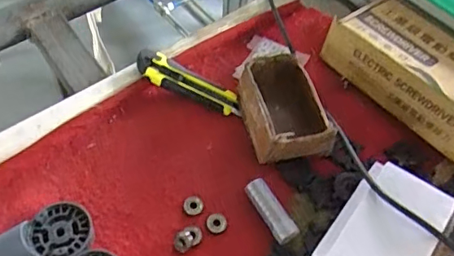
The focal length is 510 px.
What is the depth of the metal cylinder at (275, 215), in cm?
55.9
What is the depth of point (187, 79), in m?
0.654
